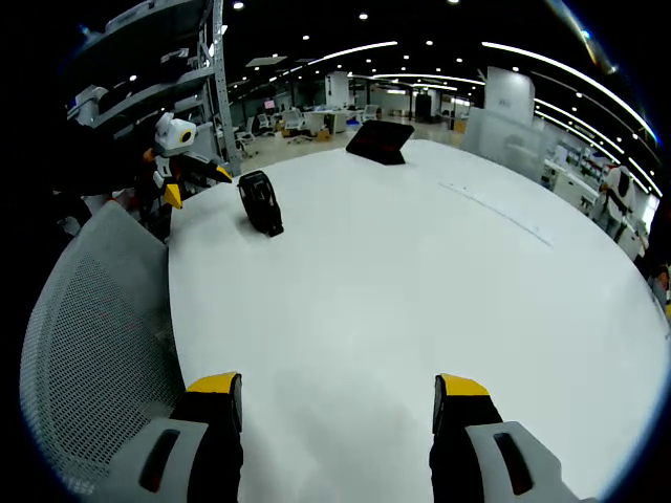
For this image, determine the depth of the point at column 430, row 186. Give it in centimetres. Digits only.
44.3
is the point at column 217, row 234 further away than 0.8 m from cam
No
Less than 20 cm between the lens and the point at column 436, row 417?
Yes
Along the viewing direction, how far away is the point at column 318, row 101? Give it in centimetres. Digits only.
471.9
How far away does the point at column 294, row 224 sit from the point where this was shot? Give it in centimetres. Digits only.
34.3
